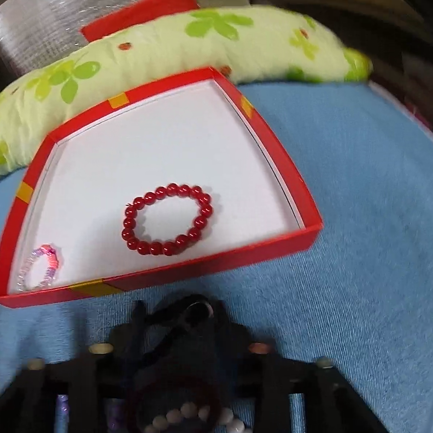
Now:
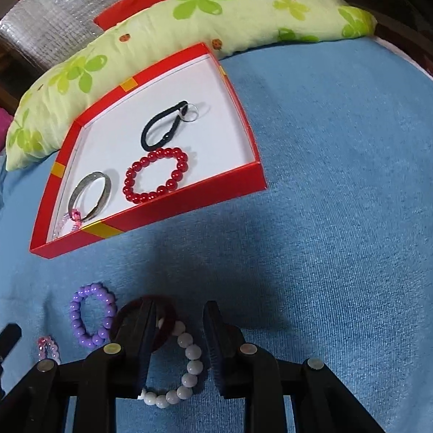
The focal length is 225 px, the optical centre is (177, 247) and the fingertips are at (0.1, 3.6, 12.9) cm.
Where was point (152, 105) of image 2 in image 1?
[148, 129]
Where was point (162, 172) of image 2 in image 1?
[176, 216]
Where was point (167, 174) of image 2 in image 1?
[186, 220]
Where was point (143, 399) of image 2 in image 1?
out of view
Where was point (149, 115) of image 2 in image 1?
[145, 140]
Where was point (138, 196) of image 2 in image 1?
[147, 245]
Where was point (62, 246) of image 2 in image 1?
[34, 299]
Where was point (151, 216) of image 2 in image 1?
[169, 275]
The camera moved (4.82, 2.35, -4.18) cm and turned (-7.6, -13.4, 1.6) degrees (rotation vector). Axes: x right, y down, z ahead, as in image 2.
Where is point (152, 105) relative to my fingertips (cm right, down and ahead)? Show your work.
Match in image 1: (148, 129)
Lens distortion: large, but it mostly cancels out here
With the camera's turn undone = (148, 129) rotated by (7.6, 13.4, -1.6) degrees = (197, 89)
Parallax in x = 197 - 152 = 45 px
Pixels from centre = 197 - 177 = 20 px
Depth = (focal length * move right - pixels from centre * move ahead) / parallax = (225 * 4.82 - 20 * (-4.18)) / 45 = (1084.5 - (-83.6)) / 45 = 1168.1 / 45 = 26.0 cm
Right of the camera ≈ -3.4 cm
Down from the camera ≈ -19.3 cm
Offset = (right, down, depth) - fingertips = (-3.4, -19.3, 26.0) - (0.1, 3.6, 12.9) = (-3.5, -22.9, 13.1) cm
If I closed now, would that point be between the fingertips? no
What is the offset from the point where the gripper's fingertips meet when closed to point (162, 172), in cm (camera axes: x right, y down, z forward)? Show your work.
Match in image 1: (176, 216)
Lens distortion: small
With the camera's turn undone = (176, 216) rotated by (7.6, 13.4, -1.6) degrees = (229, 183)
Parallax in x = 229 - 162 = 67 px
Pixels from centre = 229 - 177 = 52 px
Depth = (focal length * move right - pixels from centre * move ahead) / parallax = (225 * 4.82 - 52 * (-4.18)) / 67 = (1084.5 - (-217.36)) / 67 = 1301.86 / 67 = 19.4 cm
Right of the camera ≈ -1.4 cm
Down from the camera ≈ -6.8 cm
Offset = (right, down, depth) - fingertips = (-1.4, -6.8, 19.4) - (0.1, 3.6, 12.9) = (-1.5, -10.4, 6.5) cm
If I closed now, would that point be between the fingertips? no
